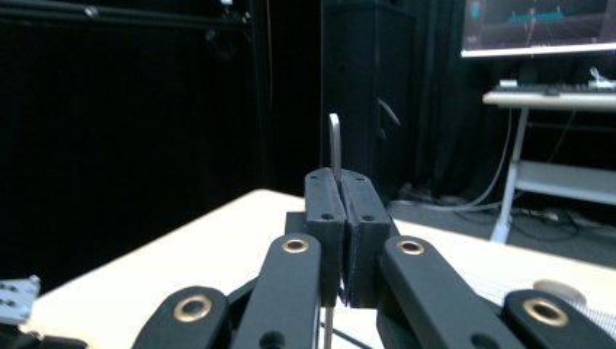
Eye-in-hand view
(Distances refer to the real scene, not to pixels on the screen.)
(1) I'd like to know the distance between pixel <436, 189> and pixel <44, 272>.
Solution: It's about 197.1 centimeters.
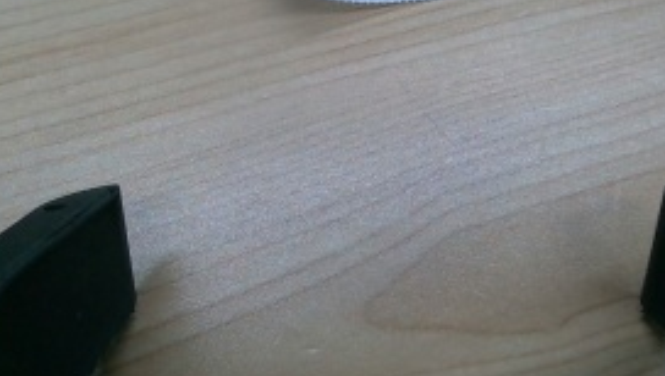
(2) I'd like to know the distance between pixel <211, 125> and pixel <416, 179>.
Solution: It's about 4.5 centimeters.
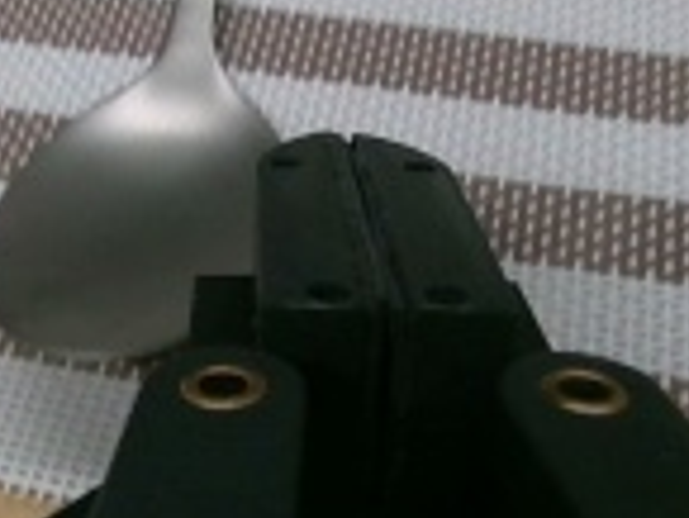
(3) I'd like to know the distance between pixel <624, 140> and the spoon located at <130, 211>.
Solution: It's about 6.3 centimeters.
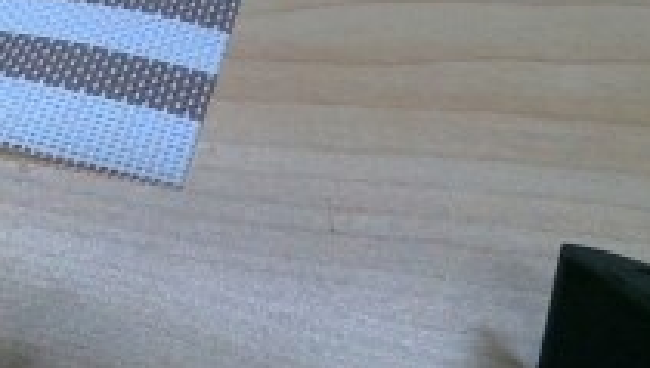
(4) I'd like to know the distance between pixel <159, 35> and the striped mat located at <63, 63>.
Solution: It's about 2.0 centimeters.
